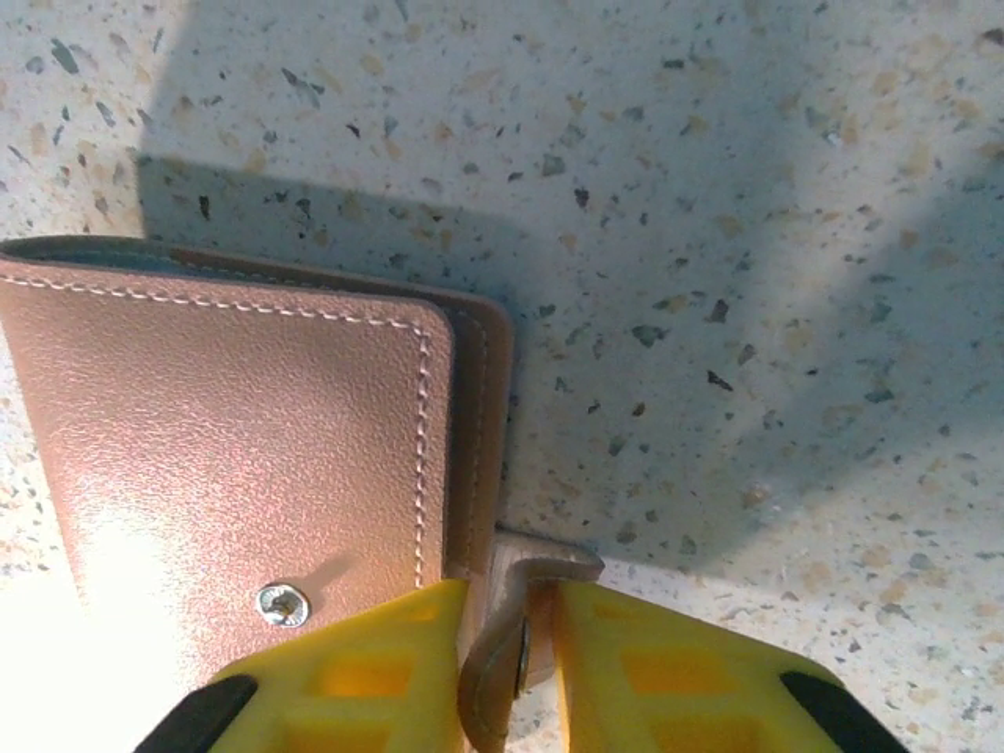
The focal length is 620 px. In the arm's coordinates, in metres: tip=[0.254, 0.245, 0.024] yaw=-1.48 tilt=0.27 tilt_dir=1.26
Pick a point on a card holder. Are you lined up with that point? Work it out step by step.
Card holder: at (220, 440)
Going straight down, the gripper lands at: (513, 610)
Gap right in the picture ~ -0.043 m
Gap up in the picture ~ 0.027 m
Picture right, in the arm's axes = (cos(yaw), sin(yaw)) = (cos(-1.48), sin(-1.48)) = (0.091, -0.996)
Picture up, in the arm's axes = (-sin(yaw), cos(yaw)) = (0.996, 0.091)
Move = gap right * picture right + gap up * picture up = -0.043 * (0.091, -0.996) + 0.027 * (0.996, 0.091) = (0.023, 0.045) m
Goal = tip + move = (0.254, 0.245) + (0.023, 0.045) = (0.277, 0.290) m
Length of the move = sqrt(0.023**2 + 0.045**2) = 0.051 m
Lined up (within 0.02 m)? 0.051 >= 0.02, so no
